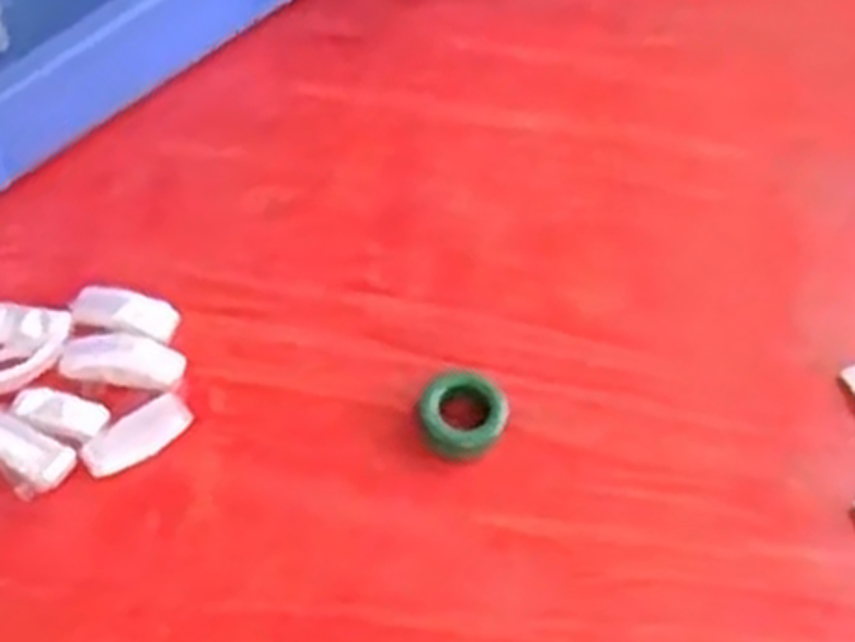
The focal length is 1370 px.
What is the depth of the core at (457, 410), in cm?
48.8
